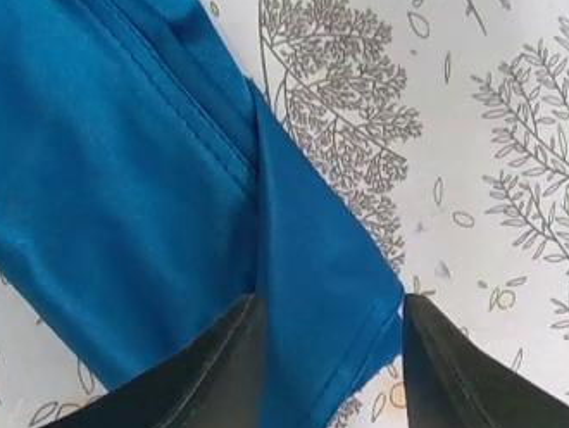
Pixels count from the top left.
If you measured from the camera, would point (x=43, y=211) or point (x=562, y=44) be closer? point (x=43, y=211)
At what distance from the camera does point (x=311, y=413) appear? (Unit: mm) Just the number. 187
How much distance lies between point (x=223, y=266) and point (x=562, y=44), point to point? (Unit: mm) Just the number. 124
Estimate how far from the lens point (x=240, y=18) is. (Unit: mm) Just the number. 188
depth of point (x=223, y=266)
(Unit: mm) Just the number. 185
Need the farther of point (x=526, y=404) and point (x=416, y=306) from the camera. point (x=416, y=306)
